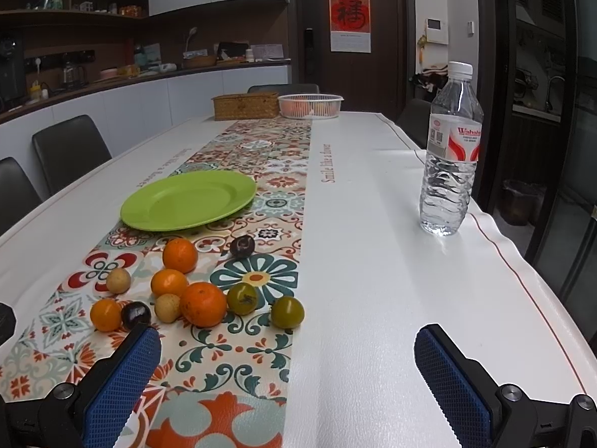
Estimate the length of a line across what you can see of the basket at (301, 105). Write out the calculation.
True size ≈ 23.4 cm
Edges: (279, 106), (340, 106)
Size in the image = 340 - 279 = 61 px
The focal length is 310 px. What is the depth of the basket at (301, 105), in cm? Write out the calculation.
Depth = focal length · true size / size in the image = 310 · 23.4 / 61 = 118.9 cm
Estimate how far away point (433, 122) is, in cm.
32.9
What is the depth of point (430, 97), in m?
1.95
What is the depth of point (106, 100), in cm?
132.5
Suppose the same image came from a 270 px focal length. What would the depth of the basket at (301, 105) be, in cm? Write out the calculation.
Depth = focal length · true size / size in the image = 270 · 23.4 / 61 = 103.6 cm
